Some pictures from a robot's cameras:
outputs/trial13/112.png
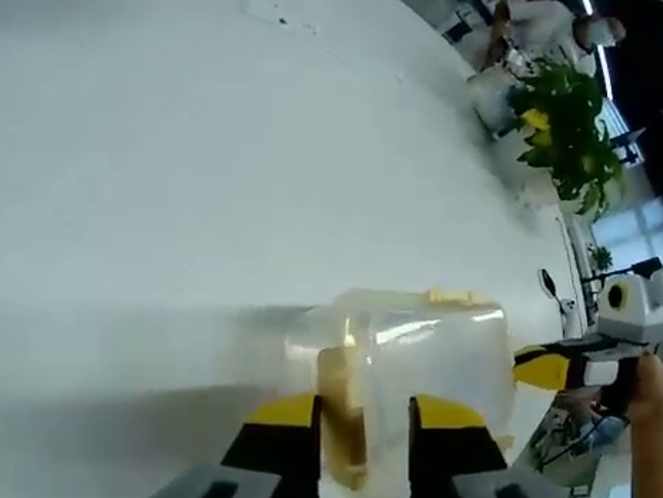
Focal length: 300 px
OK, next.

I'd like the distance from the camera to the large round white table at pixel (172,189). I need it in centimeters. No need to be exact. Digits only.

16

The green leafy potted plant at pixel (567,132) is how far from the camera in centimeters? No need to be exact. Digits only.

43

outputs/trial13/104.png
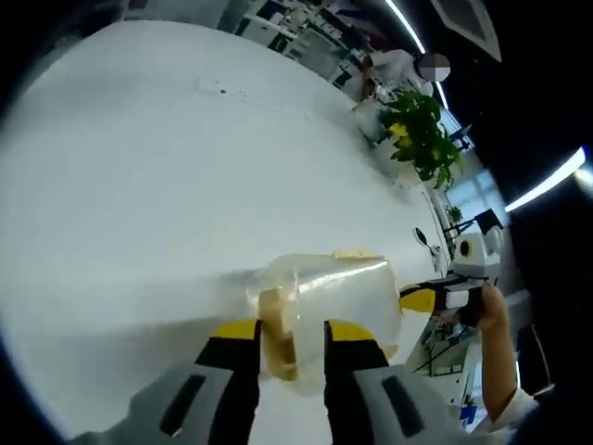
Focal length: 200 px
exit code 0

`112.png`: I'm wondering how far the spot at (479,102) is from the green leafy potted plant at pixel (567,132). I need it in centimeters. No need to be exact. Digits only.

30

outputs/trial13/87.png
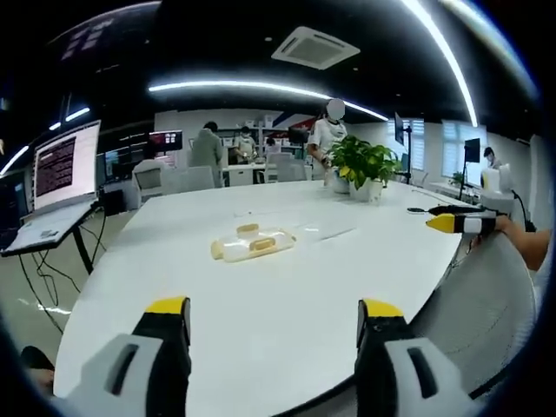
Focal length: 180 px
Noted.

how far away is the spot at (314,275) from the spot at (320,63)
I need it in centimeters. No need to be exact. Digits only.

356

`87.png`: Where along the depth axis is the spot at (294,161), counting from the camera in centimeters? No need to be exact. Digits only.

331

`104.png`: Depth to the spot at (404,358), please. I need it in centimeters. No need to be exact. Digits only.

30

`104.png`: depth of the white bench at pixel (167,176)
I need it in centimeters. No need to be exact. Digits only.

16

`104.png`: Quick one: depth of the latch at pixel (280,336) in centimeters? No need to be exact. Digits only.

11

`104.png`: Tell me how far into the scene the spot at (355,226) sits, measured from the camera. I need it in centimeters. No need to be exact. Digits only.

34

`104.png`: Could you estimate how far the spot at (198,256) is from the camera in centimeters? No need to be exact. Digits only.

16

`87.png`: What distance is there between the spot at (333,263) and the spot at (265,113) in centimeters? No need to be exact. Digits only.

695

